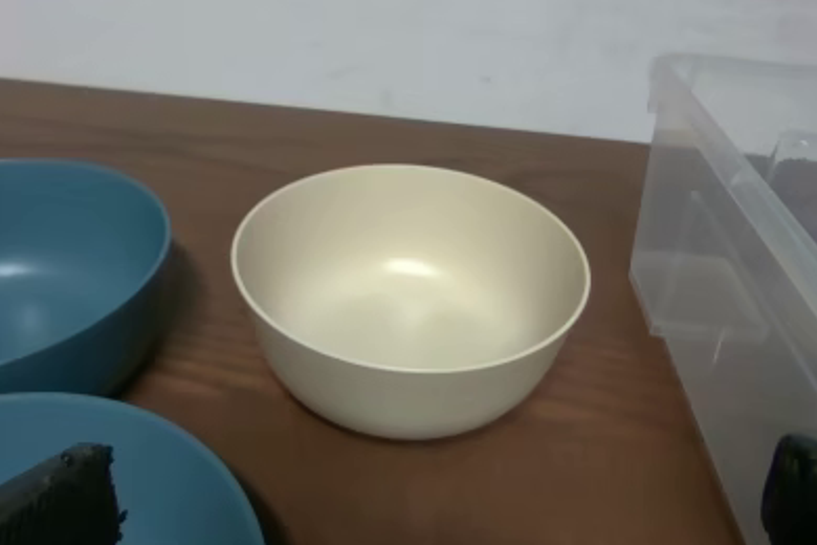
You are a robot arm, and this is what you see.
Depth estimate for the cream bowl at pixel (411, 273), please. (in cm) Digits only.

40.0

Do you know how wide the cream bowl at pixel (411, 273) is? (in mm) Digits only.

155

